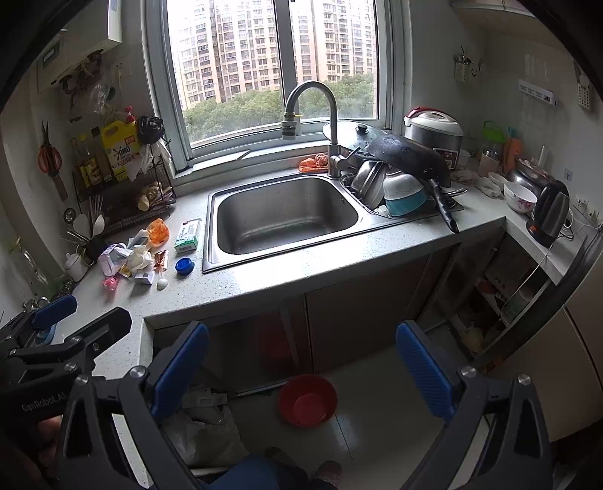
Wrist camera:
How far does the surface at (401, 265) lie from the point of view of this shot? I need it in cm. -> 57 cm
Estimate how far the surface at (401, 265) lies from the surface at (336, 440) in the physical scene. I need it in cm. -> 80 cm
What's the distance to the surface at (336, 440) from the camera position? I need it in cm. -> 75 cm
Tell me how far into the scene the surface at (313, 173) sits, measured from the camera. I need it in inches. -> 32 in
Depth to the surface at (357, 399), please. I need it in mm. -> 885 mm
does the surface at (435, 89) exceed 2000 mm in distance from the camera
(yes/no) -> No
